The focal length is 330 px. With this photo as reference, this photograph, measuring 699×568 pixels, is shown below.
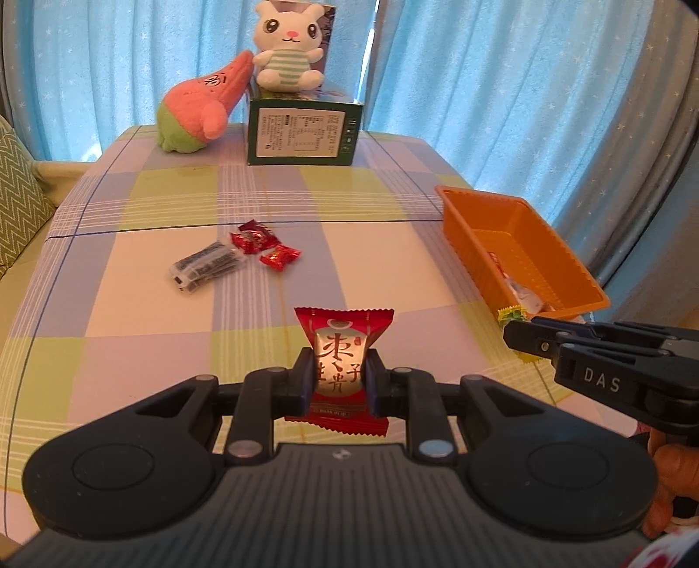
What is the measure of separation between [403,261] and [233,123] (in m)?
0.551

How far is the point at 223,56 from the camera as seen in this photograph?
718mm

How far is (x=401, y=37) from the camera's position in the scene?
689 mm

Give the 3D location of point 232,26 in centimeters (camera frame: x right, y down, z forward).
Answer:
(-29.4, -67.5, 65.7)

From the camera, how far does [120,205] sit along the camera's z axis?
16.32 inches

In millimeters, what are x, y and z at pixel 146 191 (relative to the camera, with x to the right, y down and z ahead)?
(-313, -137, 448)

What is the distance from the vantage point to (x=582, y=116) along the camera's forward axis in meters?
0.722

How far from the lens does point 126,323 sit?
0.289 meters

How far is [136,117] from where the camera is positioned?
79.7 centimetres

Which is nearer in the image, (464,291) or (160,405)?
(160,405)

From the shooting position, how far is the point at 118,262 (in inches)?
13.43

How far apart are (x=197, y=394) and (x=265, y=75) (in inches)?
20.76

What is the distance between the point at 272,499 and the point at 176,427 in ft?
0.103

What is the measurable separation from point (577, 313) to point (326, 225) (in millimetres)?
368

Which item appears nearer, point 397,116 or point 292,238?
point 292,238

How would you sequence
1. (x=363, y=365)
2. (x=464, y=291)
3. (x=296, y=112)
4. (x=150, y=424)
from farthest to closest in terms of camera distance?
(x=296, y=112) → (x=464, y=291) → (x=363, y=365) → (x=150, y=424)

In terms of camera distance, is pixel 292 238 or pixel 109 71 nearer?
pixel 292 238

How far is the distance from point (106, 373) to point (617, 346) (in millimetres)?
385

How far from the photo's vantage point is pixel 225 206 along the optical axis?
452 mm

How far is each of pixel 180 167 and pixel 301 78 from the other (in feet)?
0.870

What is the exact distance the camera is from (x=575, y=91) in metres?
0.689

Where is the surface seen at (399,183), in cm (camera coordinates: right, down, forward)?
(11.1, -17.7, 60.3)

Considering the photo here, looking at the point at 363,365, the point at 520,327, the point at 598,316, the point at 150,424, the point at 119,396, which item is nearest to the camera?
the point at 150,424
